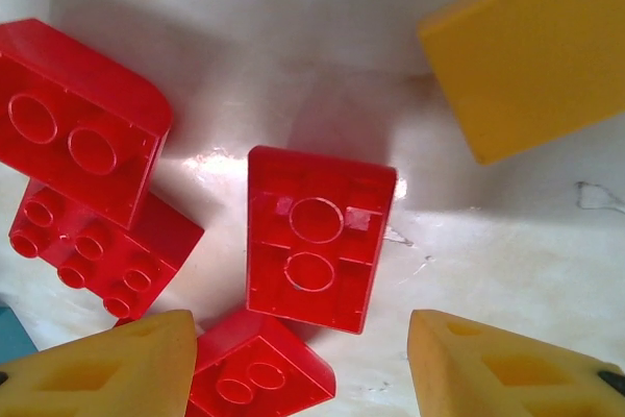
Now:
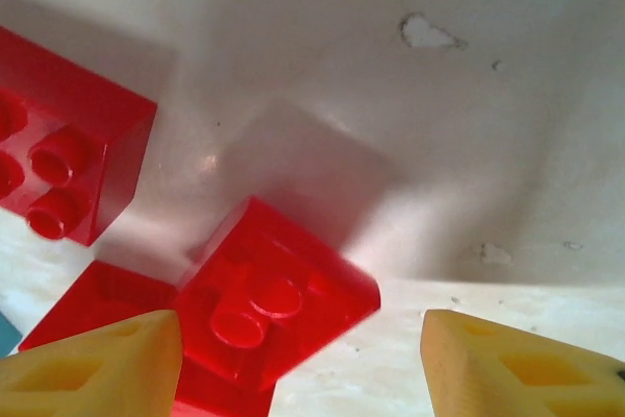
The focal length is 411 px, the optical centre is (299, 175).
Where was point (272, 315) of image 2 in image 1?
[261, 386]
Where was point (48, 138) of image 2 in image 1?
[132, 256]
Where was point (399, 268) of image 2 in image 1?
[352, 357]
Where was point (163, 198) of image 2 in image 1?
[189, 284]
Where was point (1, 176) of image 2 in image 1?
[88, 269]
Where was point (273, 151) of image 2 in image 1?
hidden
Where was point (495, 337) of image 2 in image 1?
on the gripper
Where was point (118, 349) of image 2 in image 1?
on the gripper
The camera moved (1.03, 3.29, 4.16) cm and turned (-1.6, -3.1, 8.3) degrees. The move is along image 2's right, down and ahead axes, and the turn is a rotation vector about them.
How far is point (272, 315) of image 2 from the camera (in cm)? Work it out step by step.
In image 1: (261, 386)
Lens distortion: small
Corrected for the turn = (261, 386) rotated by (1.6, 3.1, -8.3) degrees = (313, 373)
Parallax in y = 373 - 315 = 58 px
Pixels from centre = 373 - 175 = 198 px
Depth = (focal length * move down - pixels from centre * move ahead) / parallax = (411 * 3.29 - 198 * 4.16) / 58 = (1352.19 - 823.68) / 58 = 528.51 / 58 = 9.1 cm
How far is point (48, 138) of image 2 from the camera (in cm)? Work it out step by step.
In image 1: (132, 256)
Lens distortion: small
Corrected for the turn = (132, 256) rotated by (1.6, 3.1, -8.3) degrees = (170, 264)
Parallax in y = 264 - 138 = 126 px
Pixels from centre = 264 - 175 = 89 px
Depth = (focal length * move down - pixels from centre * move ahead) / parallax = (411 * 3.29 - 89 * 4.16) / 126 = (1352.19 - 370.24) / 126 = 981.95 / 126 = 7.8 cm
